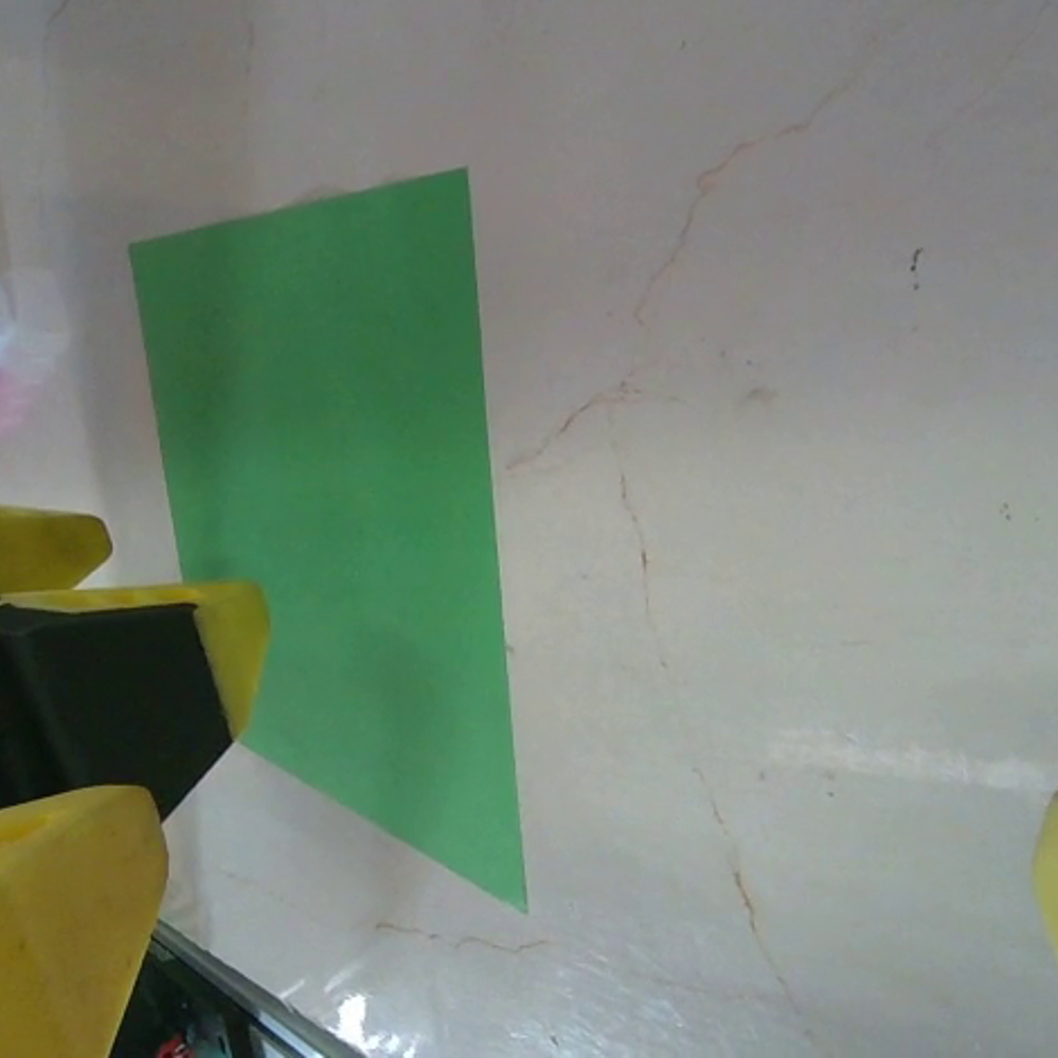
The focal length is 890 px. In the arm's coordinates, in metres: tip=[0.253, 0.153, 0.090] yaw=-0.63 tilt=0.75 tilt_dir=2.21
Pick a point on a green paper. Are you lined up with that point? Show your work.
Green paper: pixel (314, 336)
Spot straight below the gripper: (906, 626)
Error right in the picture: about -0.180 m
Error up in the picture: about 0.041 m
Picture right, in the arm's axes = (cos(yaw), sin(yaw)) = (cos(-0.63), sin(-0.63)) = (0.808, -0.589)
Picture up, in the arm's axes = (-sin(yaw), cos(yaw)) = (0.589, 0.808)
Move = error right * picture right + error up * picture up = -0.180 * (0.808, -0.589) + 0.041 * (0.589, 0.808) = (-0.121, 0.139) m
Goal = tip + move = (0.253, 0.153) + (-0.121, 0.139) = (0.132, 0.292) m
Distance to move = sqrt((-0.121)^2 + 0.139^2) = 0.184 m
Lined up (within 0.02 m)? 0.184 >= 0.02, so no
